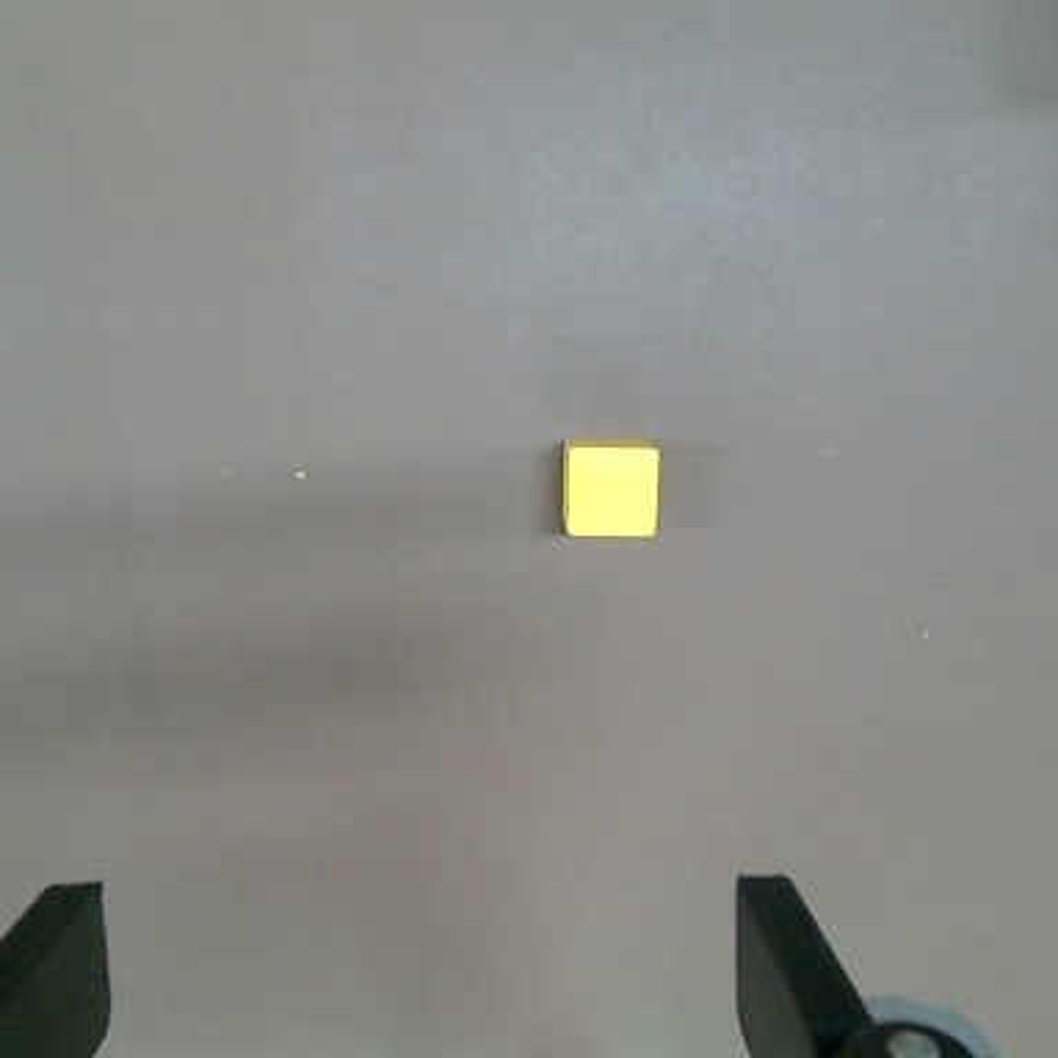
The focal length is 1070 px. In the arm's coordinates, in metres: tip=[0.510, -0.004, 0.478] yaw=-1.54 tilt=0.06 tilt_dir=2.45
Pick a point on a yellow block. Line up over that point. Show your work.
Yellow block: pixel (611, 476)
Where the gripper would land: (500, 477)
Error right in the picture ≈ 0.063 m
Error up in the picture ≈ 0.005 m
Picture right, in the arm's axes = (cos(yaw), sin(yaw)) = (cos(-1.54), sin(-1.54)) = (0.031, -1.000)
Picture up, in the arm's axes = (-sin(yaw), cos(yaw)) = (1.000, 0.031)
Move = error right * picture right + error up * picture up = 0.063 * (0.031, -1.000) + 0.005 * (1.000, 0.031) = (0.007, -0.063) m
Goal = tip + move = (0.510, -0.004) + (0.007, -0.063) = (0.517, -0.067) m
Length of the move = sqrt(0.007^2 + (-0.063)^2) = 0.063 m
Lined up to begin with (within 0.02 m)? 0.063 >= 0.02, so no
